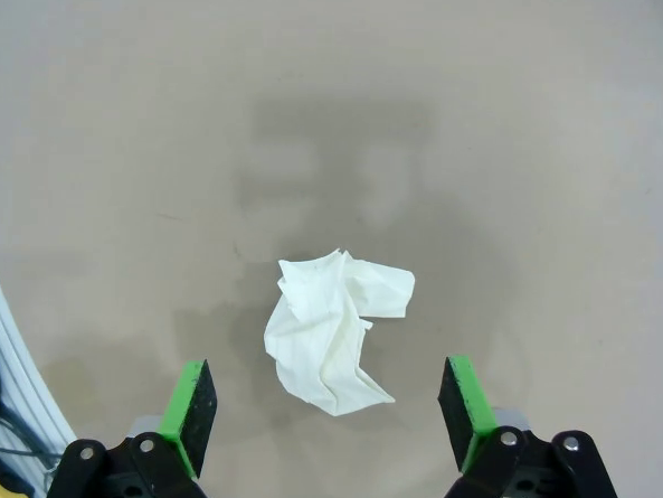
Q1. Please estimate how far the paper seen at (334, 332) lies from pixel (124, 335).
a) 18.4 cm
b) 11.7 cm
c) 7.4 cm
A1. b)

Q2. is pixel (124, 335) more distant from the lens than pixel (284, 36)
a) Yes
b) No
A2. a)

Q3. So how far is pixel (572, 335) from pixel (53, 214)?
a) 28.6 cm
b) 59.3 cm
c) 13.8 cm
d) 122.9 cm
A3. a)

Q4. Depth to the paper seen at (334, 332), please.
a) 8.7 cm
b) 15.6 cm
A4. b)

